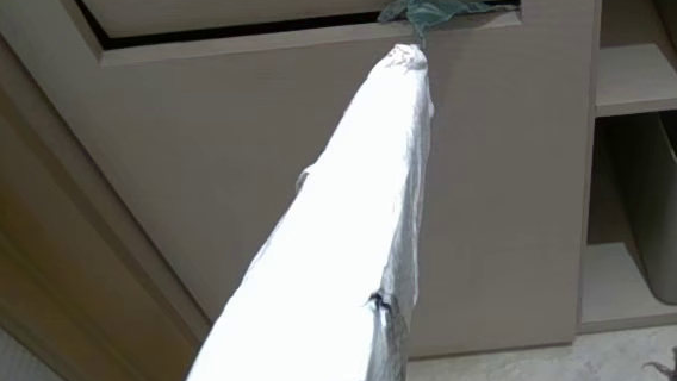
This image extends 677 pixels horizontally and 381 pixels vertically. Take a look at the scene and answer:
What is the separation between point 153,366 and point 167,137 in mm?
324

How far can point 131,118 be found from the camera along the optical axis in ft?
2.074

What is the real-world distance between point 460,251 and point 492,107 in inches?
8.71

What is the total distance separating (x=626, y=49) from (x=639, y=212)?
12.76 inches

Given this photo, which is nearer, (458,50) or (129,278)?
(458,50)

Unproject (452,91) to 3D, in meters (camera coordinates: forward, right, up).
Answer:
(0.596, 0.088, 0.077)

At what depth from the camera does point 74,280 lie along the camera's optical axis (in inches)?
29.19

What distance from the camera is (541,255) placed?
793mm

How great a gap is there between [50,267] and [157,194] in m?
0.107

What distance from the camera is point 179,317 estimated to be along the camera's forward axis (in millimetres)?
832

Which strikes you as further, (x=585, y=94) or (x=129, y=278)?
(x=129, y=278)

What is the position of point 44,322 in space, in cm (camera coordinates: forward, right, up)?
(73.9, -24.6, -11.1)

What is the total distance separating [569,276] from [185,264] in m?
0.395

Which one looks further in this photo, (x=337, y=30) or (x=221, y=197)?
(x=221, y=197)

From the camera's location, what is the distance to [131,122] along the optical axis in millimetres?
635

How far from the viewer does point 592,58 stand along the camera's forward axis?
0.562 metres

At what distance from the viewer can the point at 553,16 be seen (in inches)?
20.79

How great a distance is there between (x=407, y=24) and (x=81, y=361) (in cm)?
46.5

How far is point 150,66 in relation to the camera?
0.583 m

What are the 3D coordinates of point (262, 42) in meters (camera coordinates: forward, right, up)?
(0.567, -0.052, 0.106)

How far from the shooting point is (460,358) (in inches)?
39.49
